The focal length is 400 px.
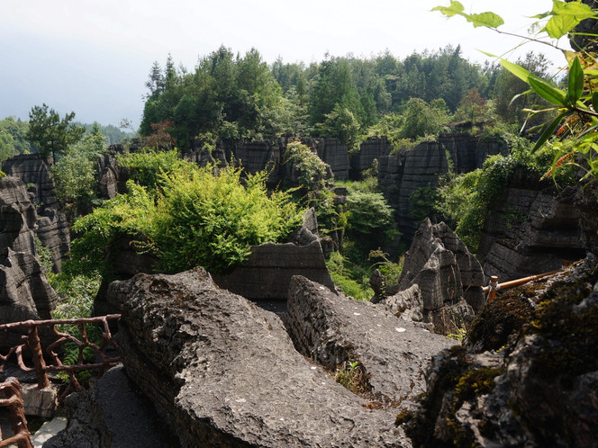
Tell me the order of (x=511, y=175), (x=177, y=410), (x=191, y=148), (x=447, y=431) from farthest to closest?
(x=191, y=148), (x=511, y=175), (x=177, y=410), (x=447, y=431)

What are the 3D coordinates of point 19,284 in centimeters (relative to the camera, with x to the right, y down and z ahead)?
(-546, 119, 764)

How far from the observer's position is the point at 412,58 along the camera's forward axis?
73319 millimetres

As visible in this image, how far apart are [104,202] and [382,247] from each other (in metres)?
18.0

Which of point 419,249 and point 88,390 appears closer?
point 88,390

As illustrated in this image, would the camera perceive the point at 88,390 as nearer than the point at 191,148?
Yes

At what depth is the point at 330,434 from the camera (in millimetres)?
1871

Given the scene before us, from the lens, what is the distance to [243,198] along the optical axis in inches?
229

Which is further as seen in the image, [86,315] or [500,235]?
[500,235]

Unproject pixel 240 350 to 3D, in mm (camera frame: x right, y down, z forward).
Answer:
(-390, 835, 2604)

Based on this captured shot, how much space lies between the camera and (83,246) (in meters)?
7.20

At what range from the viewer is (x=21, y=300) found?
7384 mm

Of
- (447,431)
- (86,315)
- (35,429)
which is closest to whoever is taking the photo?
(447,431)

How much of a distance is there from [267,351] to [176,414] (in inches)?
26.1

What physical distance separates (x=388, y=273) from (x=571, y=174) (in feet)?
26.0

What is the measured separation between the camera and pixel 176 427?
2.64m

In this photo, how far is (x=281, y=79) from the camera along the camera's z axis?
226 feet

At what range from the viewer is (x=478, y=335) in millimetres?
1612

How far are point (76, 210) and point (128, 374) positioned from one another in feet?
74.1

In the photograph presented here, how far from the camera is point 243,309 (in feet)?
9.94

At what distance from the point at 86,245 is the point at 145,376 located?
4940 mm

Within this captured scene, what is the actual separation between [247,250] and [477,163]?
1023 inches

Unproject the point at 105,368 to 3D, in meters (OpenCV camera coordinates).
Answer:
(-2.34, 1.75, 4.76)
